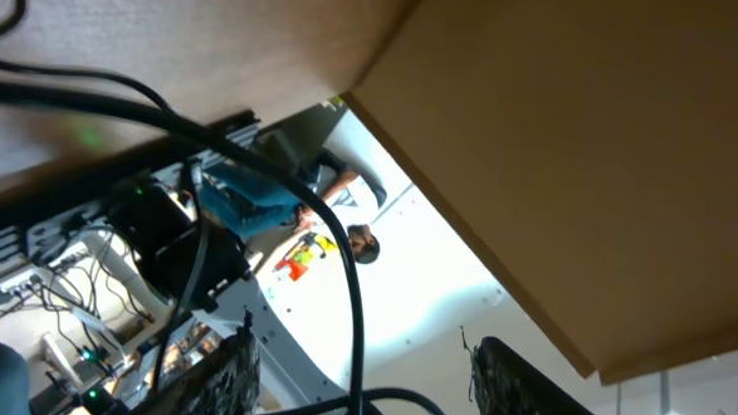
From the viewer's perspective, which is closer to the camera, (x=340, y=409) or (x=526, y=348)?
(x=340, y=409)

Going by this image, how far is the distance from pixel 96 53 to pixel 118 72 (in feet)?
0.10

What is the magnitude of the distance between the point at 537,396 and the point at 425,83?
788 mm

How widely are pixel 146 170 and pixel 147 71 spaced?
0.12m

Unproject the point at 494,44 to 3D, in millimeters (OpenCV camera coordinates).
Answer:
(219, -283, 705)

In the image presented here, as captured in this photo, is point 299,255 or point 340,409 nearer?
point 340,409

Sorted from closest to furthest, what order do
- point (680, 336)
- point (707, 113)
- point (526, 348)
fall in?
point (707, 113), point (680, 336), point (526, 348)

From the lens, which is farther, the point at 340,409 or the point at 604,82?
the point at 604,82

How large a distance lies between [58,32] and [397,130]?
66.8 centimetres

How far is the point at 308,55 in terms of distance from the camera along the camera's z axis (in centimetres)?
55.8

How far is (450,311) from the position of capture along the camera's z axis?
2.83 m

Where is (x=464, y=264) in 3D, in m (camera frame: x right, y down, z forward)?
(0.629, 0.376, 2.672)

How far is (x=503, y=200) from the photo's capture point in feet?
2.62

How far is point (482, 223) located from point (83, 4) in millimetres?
736

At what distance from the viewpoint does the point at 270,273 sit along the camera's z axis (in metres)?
3.13

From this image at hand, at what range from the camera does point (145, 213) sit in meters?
0.42

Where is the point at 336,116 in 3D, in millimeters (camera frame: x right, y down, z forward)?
(-208, -584, 2628)

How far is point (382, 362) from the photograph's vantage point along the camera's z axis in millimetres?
3252

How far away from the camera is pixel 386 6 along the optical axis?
626 mm

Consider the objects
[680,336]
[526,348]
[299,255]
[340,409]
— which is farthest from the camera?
[299,255]

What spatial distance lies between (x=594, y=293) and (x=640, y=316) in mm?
84

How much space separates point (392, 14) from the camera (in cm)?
66.8

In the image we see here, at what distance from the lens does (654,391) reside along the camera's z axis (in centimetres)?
232.6
